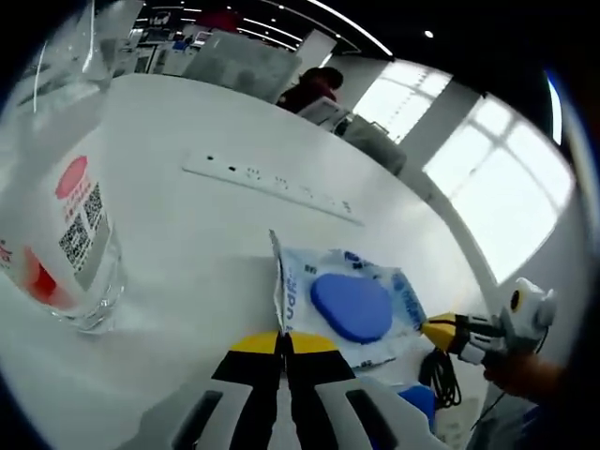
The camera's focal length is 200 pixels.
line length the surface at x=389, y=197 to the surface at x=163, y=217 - 22 inches
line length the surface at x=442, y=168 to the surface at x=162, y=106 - 115 inches
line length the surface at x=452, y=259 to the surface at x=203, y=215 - 31 inches
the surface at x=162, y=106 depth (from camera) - 11 inches
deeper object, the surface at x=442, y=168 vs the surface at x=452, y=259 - The surface at x=442, y=168
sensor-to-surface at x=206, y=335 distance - 5 inches
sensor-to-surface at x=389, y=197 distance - 20 inches
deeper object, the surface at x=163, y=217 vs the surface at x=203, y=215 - The surface at x=203, y=215
